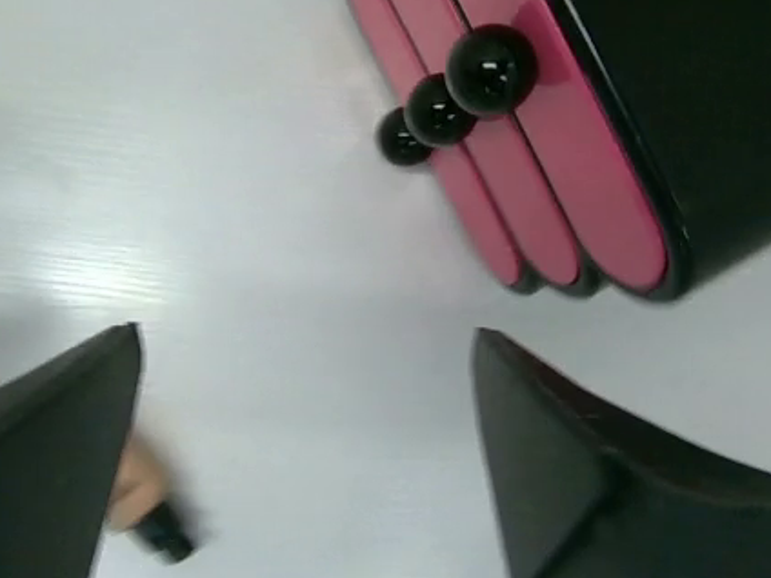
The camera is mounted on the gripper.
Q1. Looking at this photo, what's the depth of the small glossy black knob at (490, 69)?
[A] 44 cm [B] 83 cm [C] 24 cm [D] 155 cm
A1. C

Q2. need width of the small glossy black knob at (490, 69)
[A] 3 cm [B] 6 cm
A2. A

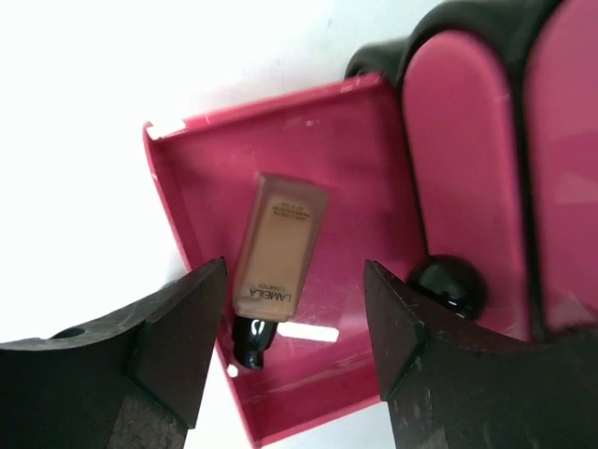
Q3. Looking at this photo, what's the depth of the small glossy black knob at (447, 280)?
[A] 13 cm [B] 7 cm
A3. A

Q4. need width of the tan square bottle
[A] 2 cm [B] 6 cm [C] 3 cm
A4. C

